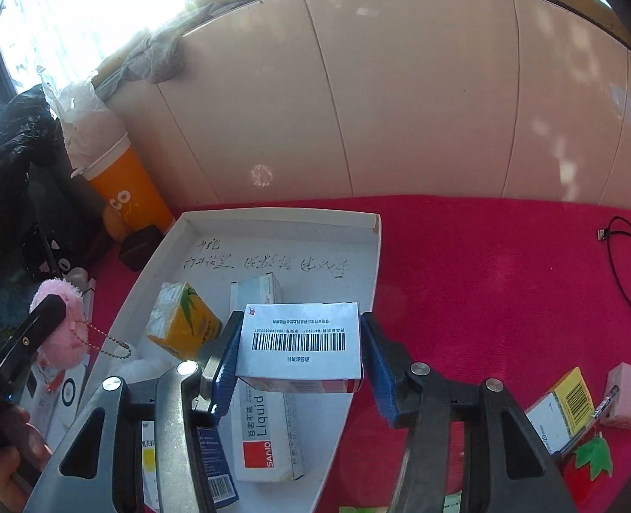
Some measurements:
is there a long Liquid box here yes
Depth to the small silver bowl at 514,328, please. I can't see the small silver bowl here.
Is there a white tray in view? yes
